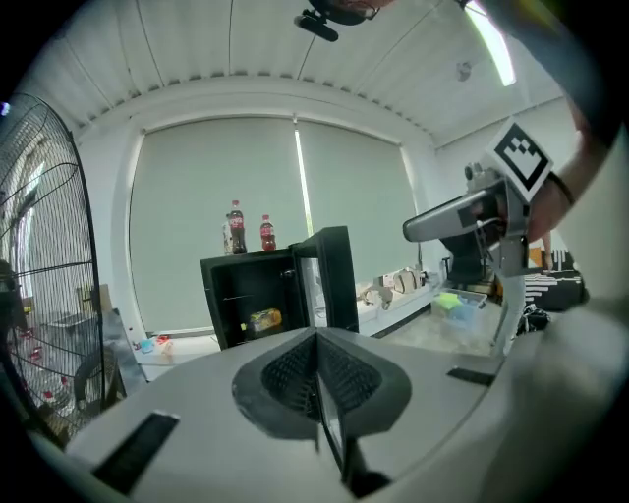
camera distance: the spot at (382, 220) less than the spot at (390, 310)? Answer yes or no.
no
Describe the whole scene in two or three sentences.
A wide fisheye view looks past a gripper with dark, textured fingers toward a small black fridge with its door open. Bottles of dark drink stand on top of the fridge and a yellowish item lies inside it, with pale blinds behind. A wire cage-like object is on the left, and a second gripper-like device with a black-and-white marker is on the right near someone's arm.
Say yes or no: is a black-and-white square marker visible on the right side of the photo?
Yes, there is one.
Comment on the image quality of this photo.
The photo is brightly lit but a bit soft, with strong fisheye distortion and dark corners.
checking depth order, the fridge at (247, 300) or the spot at (323, 264) nearer the camera?
the spot at (323, 264)
What's the camera depth reading for the spot at (270, 157)? Roughly is fine.
1276 millimetres
